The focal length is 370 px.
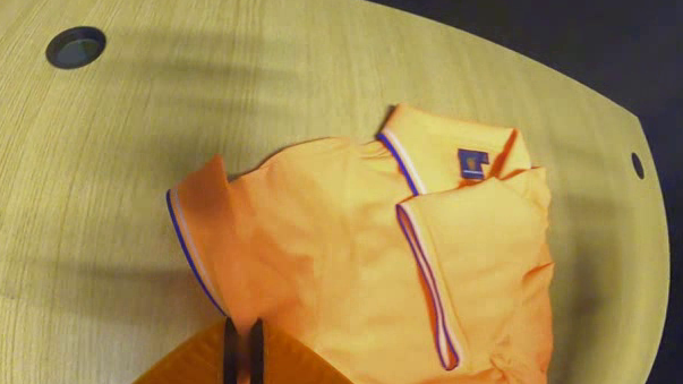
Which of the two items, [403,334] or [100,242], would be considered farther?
[403,334]

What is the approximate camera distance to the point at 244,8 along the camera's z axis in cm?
31.7

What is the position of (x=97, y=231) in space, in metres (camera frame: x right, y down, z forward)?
(-0.156, 0.033, 0.197)

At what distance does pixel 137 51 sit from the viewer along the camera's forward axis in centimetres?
25.7

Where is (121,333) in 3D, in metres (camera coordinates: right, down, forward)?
(-0.129, 0.105, 0.180)

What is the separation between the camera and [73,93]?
22.1 cm

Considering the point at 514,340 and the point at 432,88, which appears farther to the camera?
the point at 432,88

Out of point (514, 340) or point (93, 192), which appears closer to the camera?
point (93, 192)

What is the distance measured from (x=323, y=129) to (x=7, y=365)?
31.7cm

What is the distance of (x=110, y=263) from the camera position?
0.193 metres

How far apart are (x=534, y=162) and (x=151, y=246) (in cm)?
39.1

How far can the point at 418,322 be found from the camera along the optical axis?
0.831ft

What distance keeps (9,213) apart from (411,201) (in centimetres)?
29.9

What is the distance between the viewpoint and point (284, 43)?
31.4 cm

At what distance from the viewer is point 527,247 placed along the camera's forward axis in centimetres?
30.8

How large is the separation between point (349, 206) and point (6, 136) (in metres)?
0.278

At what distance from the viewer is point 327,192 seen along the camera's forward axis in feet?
0.865
